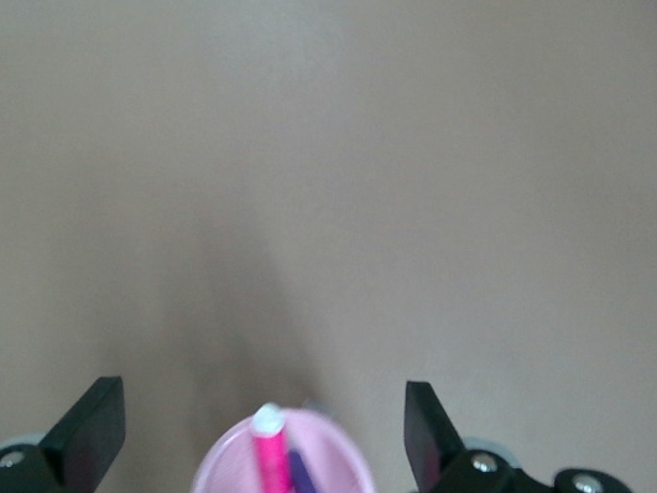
- How far off is the pink holder at pixel [344, 477] from the hand's fingertips?
- 12.3 centimetres
